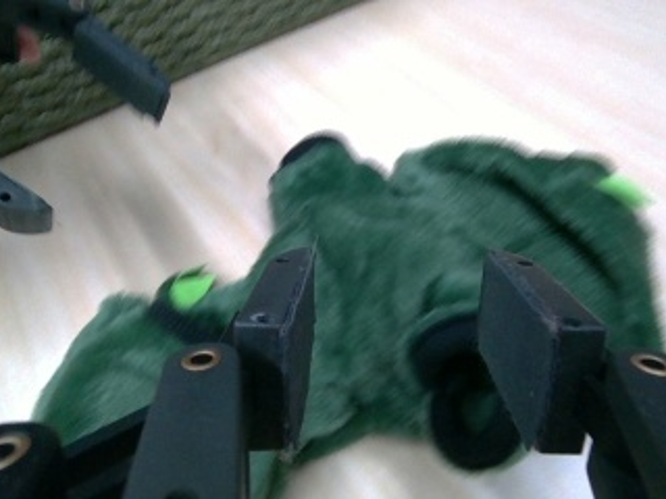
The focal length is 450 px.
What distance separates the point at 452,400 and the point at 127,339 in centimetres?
10.7

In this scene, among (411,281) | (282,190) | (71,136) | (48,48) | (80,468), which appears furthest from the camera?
(71,136)

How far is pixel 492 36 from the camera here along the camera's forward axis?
1.044 ft

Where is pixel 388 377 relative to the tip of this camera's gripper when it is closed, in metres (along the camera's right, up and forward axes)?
(0.006, -0.038, 0.046)

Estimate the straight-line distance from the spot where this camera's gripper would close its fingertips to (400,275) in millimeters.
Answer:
53

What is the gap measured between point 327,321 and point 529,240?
91 mm

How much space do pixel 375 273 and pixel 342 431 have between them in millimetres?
61

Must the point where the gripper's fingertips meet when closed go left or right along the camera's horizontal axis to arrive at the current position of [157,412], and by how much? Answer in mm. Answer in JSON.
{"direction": "left", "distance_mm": 36}

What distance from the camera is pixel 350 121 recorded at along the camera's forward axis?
0.284m

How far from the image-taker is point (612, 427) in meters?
0.061

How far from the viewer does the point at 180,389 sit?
62 mm

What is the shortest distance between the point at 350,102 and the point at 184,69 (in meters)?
0.128

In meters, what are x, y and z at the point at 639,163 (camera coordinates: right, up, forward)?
(0.166, 0.047, 0.235)

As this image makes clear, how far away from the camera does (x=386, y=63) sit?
315 mm

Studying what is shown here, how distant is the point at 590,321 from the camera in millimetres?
68

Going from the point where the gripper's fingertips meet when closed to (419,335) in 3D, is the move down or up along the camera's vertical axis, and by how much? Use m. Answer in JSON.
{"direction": "down", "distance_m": 0.020}

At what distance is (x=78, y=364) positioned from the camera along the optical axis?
14.8cm

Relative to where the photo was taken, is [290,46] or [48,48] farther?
[290,46]

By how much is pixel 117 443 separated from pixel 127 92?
0.550 feet

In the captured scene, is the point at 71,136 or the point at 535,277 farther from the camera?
the point at 71,136

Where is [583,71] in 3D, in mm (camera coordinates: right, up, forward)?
(163, 115, 284)

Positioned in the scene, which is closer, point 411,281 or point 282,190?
point 411,281

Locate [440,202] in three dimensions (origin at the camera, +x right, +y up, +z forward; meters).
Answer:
(0.046, 0.020, 0.191)

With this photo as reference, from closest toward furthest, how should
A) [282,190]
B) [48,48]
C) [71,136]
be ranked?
[282,190], [48,48], [71,136]

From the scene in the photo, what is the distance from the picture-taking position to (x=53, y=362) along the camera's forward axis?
216 millimetres

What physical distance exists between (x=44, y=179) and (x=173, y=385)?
288 millimetres

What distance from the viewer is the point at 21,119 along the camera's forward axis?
298 millimetres
